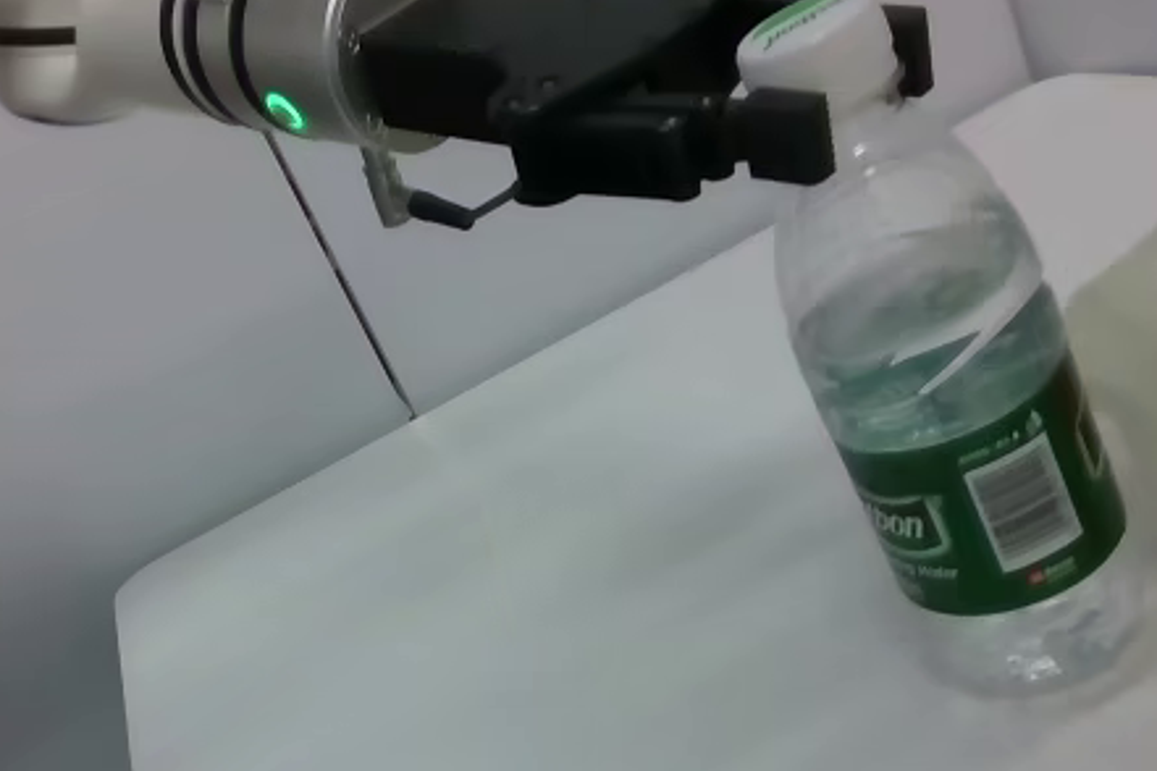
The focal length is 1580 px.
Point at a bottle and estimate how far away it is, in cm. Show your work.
Position in the image: (927, 323)
Endpoints: (814, 393), (1051, 294)
Apparent size = √((1051 - 814)² + (393 - 294)²) = 257 px
Real size ≈ 6.1 cm
Depth = focal length × real size / apparent size = 1580 × 6.1 / 257 = 37.5 cm
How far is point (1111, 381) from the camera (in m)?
0.474
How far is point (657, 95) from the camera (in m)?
0.380
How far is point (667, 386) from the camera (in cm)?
74.0
